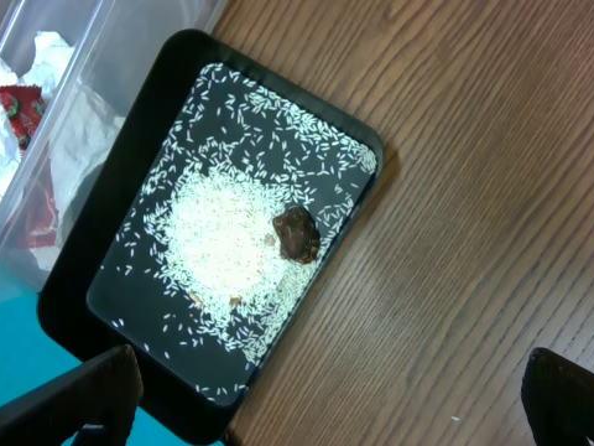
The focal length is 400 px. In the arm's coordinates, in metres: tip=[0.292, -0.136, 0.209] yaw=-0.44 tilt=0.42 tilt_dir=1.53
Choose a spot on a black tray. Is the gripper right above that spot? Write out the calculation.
Black tray: at (73, 285)
Spot straight below the gripper: (379, 253)
Gap right in the image ≈ -0.260 m
Gap up in the image ≈ -0.032 m
Image right, in the arm's axes = (cos(yaw), sin(yaw)) = (cos(-0.44), sin(-0.44)) = (0.905, -0.426)
Image up, in the arm's axes = (-sin(yaw), cos(yaw)) = (0.426, 0.905)
Move = gap right * image right + gap up * image up = -0.260 * (0.905, -0.426) + (-0.032) * (0.426, 0.905) = (-0.249, 0.082) m
Goal = tip + move = (0.292, -0.136) + (-0.249, 0.082) = (0.043, -0.054) m
Length of the move = sqrt((-0.249)^2 + 0.082^2) = 0.262 m
Lined up (within 0.02 m)? 0.262 >= 0.02, so no
